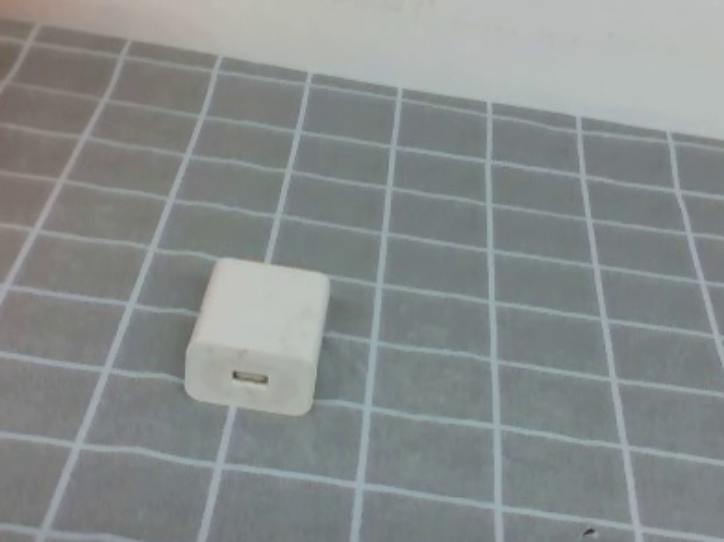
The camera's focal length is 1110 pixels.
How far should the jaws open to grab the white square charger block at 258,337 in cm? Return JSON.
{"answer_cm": 4.5}

